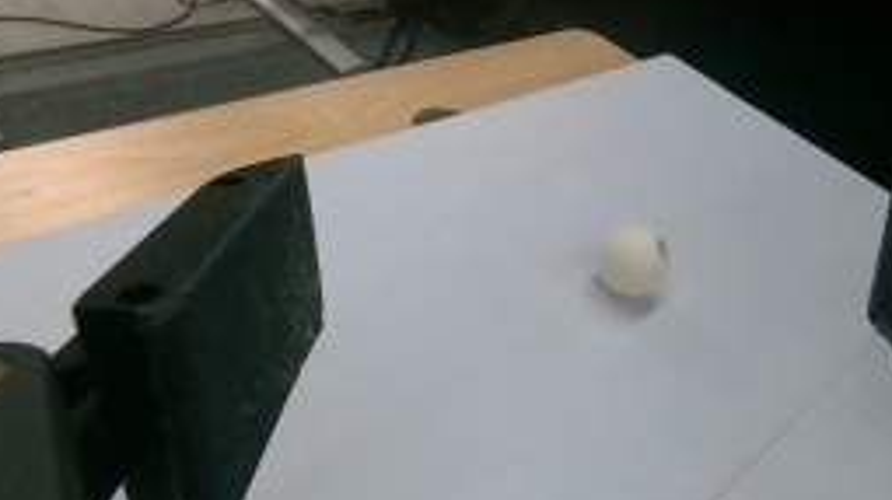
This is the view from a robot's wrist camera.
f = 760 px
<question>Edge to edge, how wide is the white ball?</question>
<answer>3.6 centimeters</answer>
